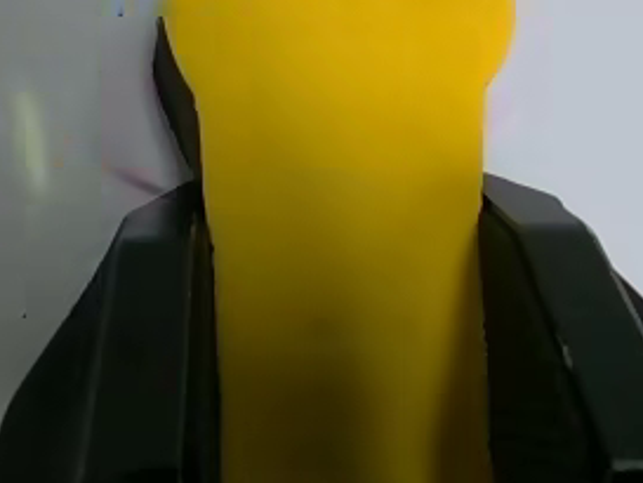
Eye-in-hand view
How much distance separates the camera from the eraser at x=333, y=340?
8.2 cm

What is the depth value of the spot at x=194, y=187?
9.2 cm

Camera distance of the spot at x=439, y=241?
8.5 cm

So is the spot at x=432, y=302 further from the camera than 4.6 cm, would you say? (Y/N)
Y

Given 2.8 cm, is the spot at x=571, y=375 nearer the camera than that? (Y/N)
N

